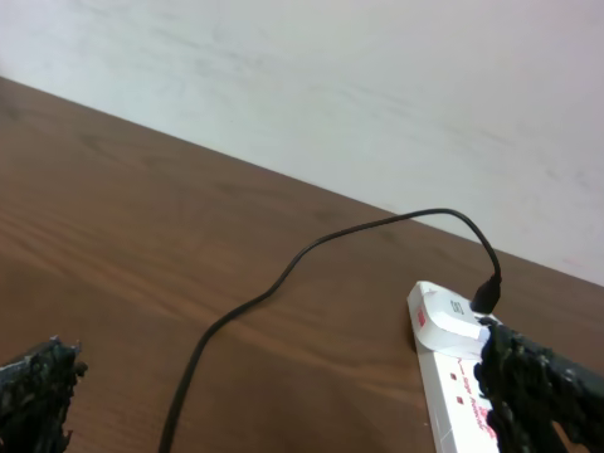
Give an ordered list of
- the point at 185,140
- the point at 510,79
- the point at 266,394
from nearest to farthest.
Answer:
the point at 266,394 → the point at 510,79 → the point at 185,140

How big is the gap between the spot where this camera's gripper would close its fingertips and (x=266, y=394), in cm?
20.7

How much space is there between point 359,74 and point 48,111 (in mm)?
441

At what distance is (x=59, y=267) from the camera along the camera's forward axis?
319 millimetres

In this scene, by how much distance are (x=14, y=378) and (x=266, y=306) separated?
29.1cm

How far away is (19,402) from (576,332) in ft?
1.798

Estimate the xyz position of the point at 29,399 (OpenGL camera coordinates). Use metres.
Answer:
(-0.052, -0.033, -0.073)

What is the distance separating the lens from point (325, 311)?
1.242 feet

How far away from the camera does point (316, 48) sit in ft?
1.774

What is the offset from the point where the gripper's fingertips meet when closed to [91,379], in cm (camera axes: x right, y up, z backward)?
(-12.6, -6.4, -15.5)

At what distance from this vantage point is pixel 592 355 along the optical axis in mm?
451

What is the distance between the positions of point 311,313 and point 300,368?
64 millimetres

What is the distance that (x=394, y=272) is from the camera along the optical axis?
0.470 m

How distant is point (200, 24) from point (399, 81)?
0.278 meters

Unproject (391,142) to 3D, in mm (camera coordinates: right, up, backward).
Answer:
(126, 118, -590)

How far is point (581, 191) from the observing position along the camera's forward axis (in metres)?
0.593

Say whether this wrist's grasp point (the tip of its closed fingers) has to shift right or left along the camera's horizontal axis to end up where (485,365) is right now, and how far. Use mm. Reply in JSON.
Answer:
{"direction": "right", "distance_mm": 50}

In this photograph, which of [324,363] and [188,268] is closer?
[324,363]

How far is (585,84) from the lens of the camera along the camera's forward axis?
52.9 centimetres

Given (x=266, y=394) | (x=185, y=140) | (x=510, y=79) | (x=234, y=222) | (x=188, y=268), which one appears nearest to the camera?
(x=266, y=394)

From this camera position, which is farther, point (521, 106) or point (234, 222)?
point (521, 106)

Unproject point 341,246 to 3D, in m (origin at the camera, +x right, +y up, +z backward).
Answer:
(0.045, -0.023, -0.487)

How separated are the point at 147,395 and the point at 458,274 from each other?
15.33 inches

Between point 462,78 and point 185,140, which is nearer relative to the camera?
point 462,78

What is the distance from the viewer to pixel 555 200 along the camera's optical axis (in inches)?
23.74

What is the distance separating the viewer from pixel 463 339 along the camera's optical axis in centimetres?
33.4

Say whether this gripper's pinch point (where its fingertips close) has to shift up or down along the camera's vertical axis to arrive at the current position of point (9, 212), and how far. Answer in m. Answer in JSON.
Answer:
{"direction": "up", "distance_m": 0.048}
